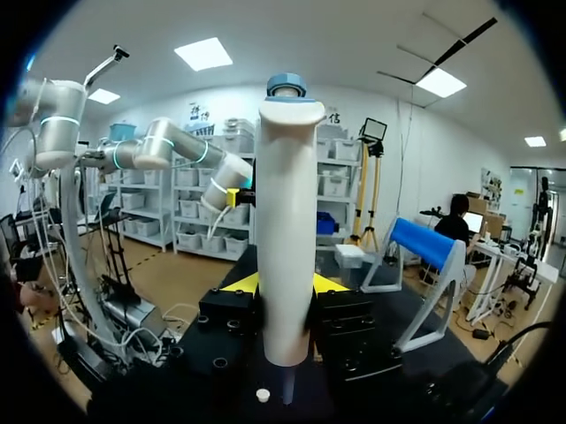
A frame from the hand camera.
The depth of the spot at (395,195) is 2.49 meters.
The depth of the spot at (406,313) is 0.40 meters.
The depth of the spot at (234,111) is 2.49 meters.
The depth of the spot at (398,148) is 2.39 meters.
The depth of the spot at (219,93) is 2.45 meters.
